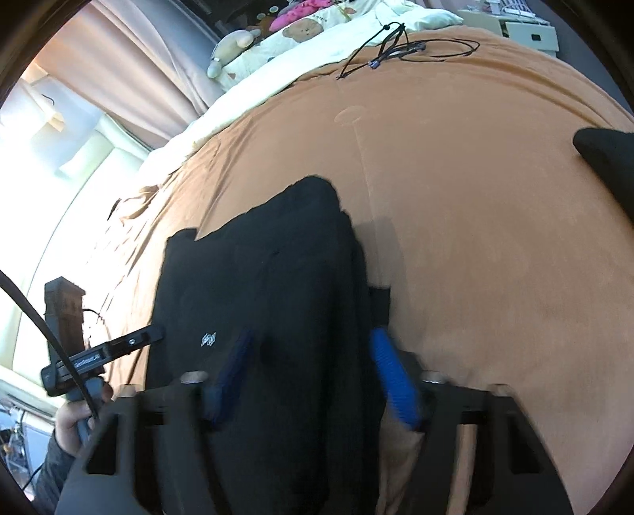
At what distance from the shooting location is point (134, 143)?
3.523ft

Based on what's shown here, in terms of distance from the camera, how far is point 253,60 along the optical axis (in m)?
0.92

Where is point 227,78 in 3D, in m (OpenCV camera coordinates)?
(-0.479, -1.019, 0.976)

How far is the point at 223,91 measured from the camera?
40.65 inches

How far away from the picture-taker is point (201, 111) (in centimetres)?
104.0

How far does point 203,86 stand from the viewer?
966 mm

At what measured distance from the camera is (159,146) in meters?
1.16

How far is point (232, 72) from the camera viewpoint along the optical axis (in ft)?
3.14

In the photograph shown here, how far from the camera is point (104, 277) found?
0.66m

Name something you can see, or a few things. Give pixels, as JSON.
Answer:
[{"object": "black cable", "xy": [397, 43]}, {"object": "garment", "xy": [270, 298]}]
